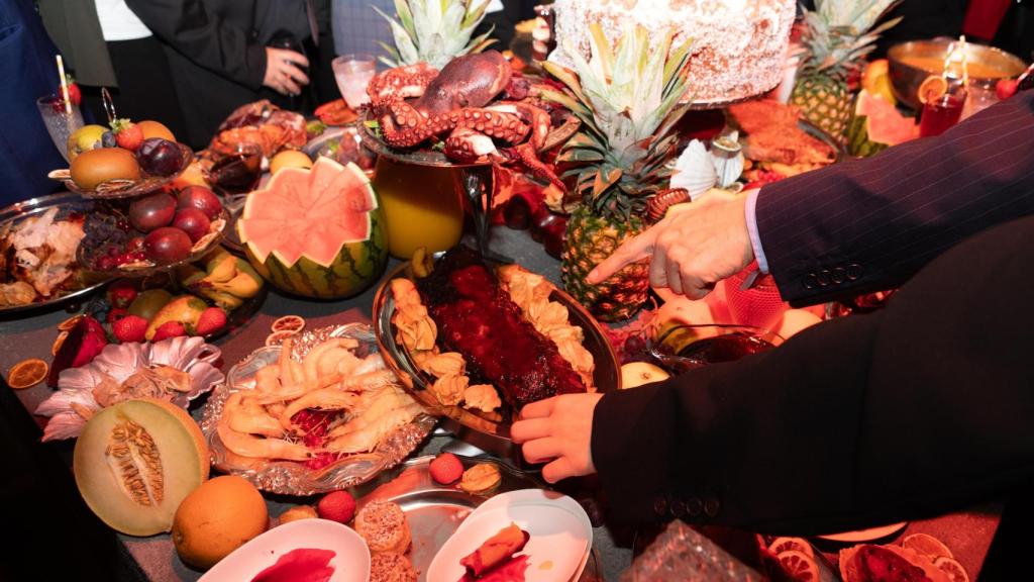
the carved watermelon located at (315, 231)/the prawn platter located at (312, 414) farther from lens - the carved watermelon
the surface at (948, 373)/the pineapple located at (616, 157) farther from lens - the pineapple located at (616, 157)
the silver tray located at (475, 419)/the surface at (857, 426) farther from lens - the silver tray located at (475, 419)
